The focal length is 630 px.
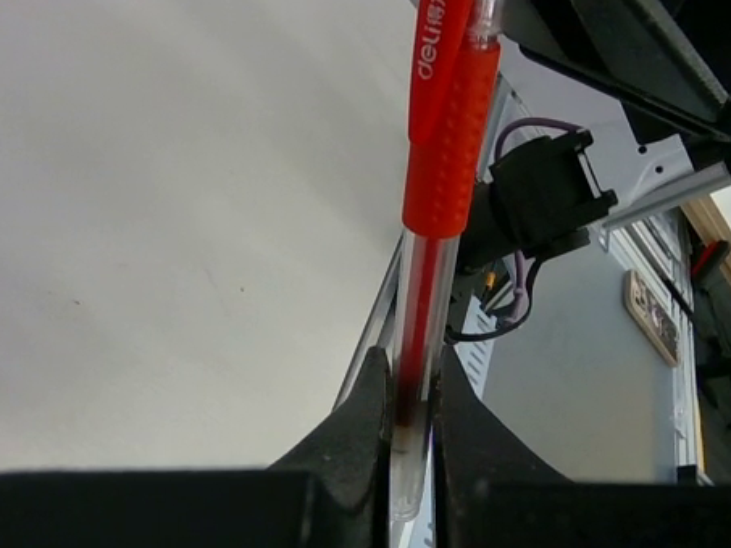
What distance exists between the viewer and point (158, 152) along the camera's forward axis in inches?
14.89

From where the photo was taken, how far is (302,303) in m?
0.418

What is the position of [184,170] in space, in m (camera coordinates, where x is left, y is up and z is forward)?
(0.107, 0.062, 0.387)

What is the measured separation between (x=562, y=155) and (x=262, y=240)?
0.217 metres

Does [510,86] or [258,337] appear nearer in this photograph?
[258,337]

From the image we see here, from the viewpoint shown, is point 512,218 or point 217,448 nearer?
point 217,448

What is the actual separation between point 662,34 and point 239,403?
0.313 metres

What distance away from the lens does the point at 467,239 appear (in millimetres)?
518

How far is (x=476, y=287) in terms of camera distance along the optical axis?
0.571 m

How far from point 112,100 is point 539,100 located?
0.544 meters

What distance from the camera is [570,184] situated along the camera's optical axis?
0.443m

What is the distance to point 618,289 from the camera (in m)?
0.816

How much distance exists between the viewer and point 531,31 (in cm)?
10.6

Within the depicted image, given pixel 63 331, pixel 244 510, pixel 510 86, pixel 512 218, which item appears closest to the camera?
pixel 244 510

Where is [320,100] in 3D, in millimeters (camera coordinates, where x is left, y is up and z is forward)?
(34, 135, 499)

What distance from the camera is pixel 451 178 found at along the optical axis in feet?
0.299

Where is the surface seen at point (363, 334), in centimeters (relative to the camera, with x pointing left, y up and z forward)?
(0.1, -4.3, 45.0)

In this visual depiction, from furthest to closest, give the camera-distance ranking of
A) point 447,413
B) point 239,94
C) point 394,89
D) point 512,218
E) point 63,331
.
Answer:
point 394,89 > point 512,218 > point 239,94 > point 63,331 > point 447,413

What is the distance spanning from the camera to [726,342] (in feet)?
13.335

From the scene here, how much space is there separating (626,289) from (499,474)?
812 millimetres

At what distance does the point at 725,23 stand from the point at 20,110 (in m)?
0.325

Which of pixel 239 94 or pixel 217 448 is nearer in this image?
pixel 217 448

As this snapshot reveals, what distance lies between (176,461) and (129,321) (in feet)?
0.245
